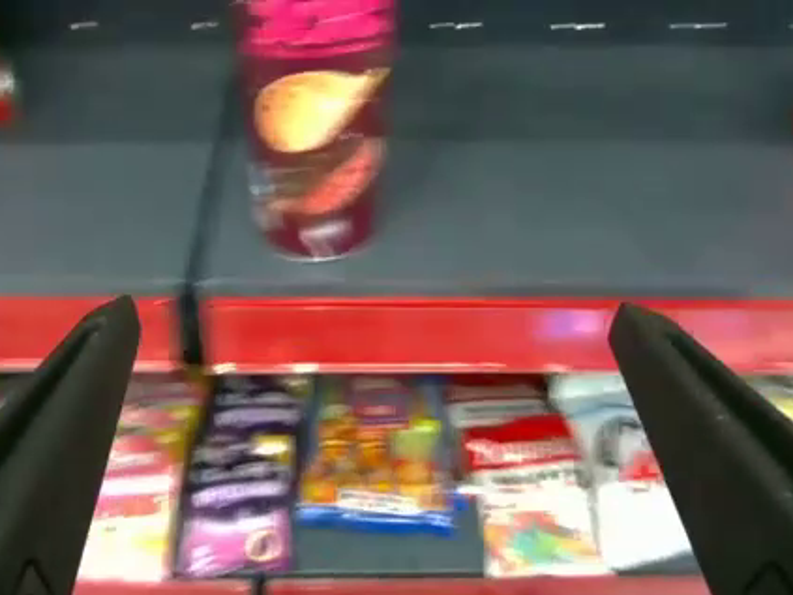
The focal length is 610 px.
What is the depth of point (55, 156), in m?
0.395
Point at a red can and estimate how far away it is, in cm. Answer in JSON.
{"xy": [315, 40], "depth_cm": 23.9}
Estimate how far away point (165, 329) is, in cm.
31.2
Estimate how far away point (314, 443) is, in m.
0.685
